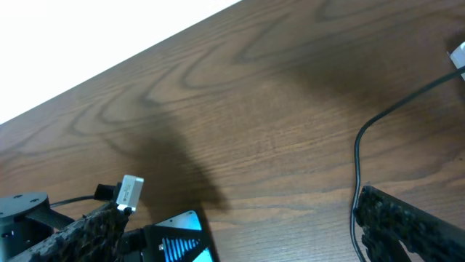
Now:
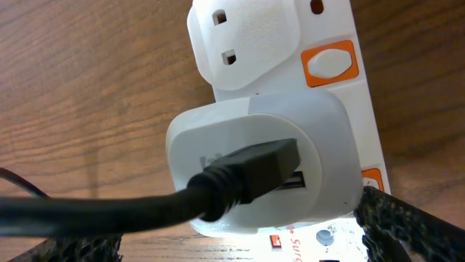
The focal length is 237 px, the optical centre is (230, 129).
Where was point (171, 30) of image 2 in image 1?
[415, 67]
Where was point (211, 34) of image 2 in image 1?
out of view
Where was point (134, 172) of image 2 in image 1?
[393, 146]
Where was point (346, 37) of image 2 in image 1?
out of view
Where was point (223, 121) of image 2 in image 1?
out of view
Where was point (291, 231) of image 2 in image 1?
out of view
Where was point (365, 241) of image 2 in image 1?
on the gripper
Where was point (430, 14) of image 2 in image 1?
out of view
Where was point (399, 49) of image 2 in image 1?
out of view
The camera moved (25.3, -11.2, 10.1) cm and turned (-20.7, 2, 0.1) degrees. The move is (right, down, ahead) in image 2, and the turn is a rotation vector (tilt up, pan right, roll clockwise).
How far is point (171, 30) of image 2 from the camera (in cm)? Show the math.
Match in image 1: (415, 67)
Lens distortion: small
Corrected for the turn = (415, 67) rotated by (20.7, -2, -0.1) degrees = (434, -36)
Shift in x = 434 - 171 = 263 px
Pixels from centre = 434 - 230 = 204 px
Depth = (focal length × move right - pixels from centre × move ahead) / shift = (237 × 25.3 - 204 × 10.1) / 263 = (5996.1 - 2060.4) / 263 = 3935.7 / 263 = 15.0 cm
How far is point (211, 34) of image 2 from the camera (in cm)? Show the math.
Match in image 1: out of view, so can't triangulate
Depth by eye ≈ 10.4 cm
